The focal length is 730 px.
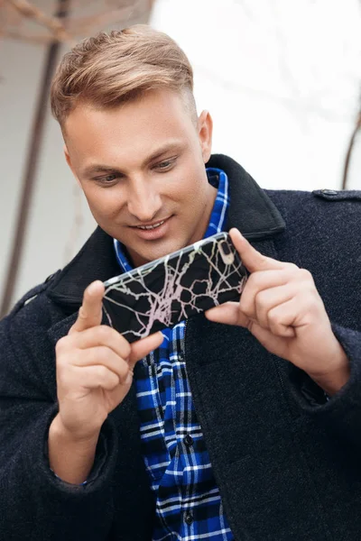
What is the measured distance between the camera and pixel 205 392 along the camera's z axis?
5.42 ft

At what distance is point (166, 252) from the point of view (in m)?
1.65

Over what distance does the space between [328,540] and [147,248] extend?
0.75 metres

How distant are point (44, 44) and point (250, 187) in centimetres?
160

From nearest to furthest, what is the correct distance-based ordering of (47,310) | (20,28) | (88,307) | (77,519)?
(88,307), (77,519), (47,310), (20,28)

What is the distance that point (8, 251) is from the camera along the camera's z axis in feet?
10.2

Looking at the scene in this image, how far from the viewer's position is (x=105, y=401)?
4.55 ft

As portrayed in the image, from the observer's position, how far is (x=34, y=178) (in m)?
3.00

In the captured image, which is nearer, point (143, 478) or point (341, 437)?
point (341, 437)

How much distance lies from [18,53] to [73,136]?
5.44 ft

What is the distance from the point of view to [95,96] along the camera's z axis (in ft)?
5.32

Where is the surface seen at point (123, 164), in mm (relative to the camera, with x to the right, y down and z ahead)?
(-125, -231, 1582)

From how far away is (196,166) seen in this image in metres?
1.66

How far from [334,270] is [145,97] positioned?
58 centimetres

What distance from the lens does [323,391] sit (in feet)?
4.57

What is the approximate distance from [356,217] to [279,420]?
515 mm

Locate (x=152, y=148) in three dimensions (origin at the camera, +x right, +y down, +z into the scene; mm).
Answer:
(-60, -265, 1574)

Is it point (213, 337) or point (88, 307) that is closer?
point (88, 307)

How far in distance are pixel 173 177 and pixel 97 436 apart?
22.9 inches

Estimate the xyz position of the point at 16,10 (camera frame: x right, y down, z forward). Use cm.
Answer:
(-56, -89, 249)

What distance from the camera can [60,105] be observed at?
1.73m

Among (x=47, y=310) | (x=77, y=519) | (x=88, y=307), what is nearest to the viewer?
(x=88, y=307)
